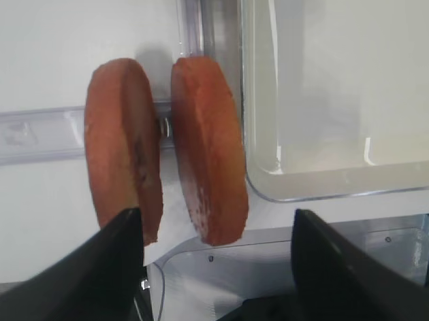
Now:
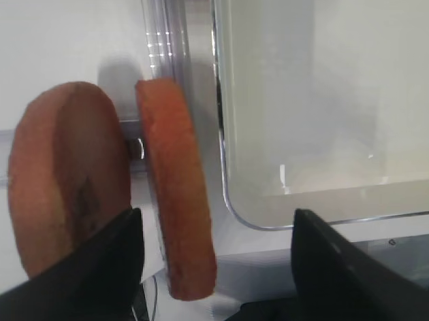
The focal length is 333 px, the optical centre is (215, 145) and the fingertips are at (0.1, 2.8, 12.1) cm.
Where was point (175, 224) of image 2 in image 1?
[218, 168]
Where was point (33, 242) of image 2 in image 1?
[104, 180]
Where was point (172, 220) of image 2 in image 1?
[215, 164]
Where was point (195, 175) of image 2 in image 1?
[234, 127]
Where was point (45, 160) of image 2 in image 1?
[115, 113]
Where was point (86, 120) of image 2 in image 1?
[136, 89]
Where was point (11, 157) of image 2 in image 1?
[86, 111]
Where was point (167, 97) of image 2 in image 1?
[208, 68]
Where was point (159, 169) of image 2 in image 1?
[204, 123]
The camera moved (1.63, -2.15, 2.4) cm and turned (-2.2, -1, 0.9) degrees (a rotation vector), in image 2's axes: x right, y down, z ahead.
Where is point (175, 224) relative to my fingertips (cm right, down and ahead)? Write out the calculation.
Match in image 1: (218, 168)
Lens distortion: small
Corrected for the turn = (218, 168) rotated by (2.2, 1, -0.9) degrees = (224, 155)
Parallax in y = 155 - 224 = -69 px
Pixels from centre = 155 - 145 = 10 px
Depth = (focal length × move down - pixels from centre × move ahead) / parallax = (333 × (-2.15) - 10 × 2.4) / (-69) = (-715.95 - 24) / (-69) = -739.95 / (-69) = 10.7 cm
Right of the camera = (x - centre x) × depth / focal length = (175 - 215) × 10.7 / 333 = -1.3 cm
Down from the camera = (y - centre y) × depth / focal length = (224 - 145) × 10.7 / 333 = 2.5 cm
Offset = (right, down, depth) - fingertips = (-1.3, 2.5, 10.7) - (0.1, 2.8, 12.1) = (-1.4, -0.3, -1.4) cm
Would the fingertips close on that exact spot? yes
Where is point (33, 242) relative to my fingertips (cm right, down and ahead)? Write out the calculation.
Match in image 1: (104, 180)
Lens distortion: small
Corrected for the turn = (104, 180) rotated by (2.2, 1, -0.9) degrees = (111, 169)
Parallax in x = 111 - 33 = 78 px
Pixels from centre = 111 - 215 = -104 px
Depth = (focal length × move right - pixels from centre × move ahead) / parallax = (333 × 1.63 - (-104) × 2.4) / 78 = (542.79 - (-249.6)) / 78 = 792.39 / 78 = 10.2 cm
Right of the camera = (x - centre x) × depth / focal length = (33 - 215) × 10.2 / 333 = -5.6 cm
Down from the camera = (y - centre y) × depth / focal length = (242 - 145) × 10.2 / 333 = 3.0 cm
Offset = (right, down, depth) - fingertips = (-5.6, 3.0, 10.2) - (0.1, 2.8, 12.1) = (-5.7, 0.2, -1.9) cm
Would the fingertips close on that exact spot? no
